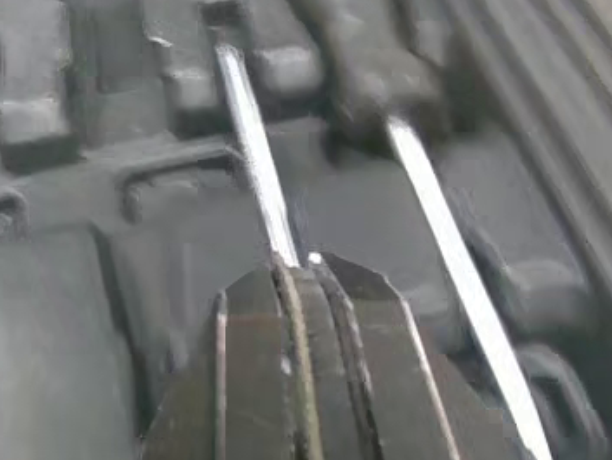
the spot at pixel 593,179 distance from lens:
4.5 inches
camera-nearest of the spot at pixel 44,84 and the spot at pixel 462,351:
the spot at pixel 462,351
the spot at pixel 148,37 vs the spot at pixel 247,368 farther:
the spot at pixel 148,37
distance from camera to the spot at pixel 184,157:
5.3 inches
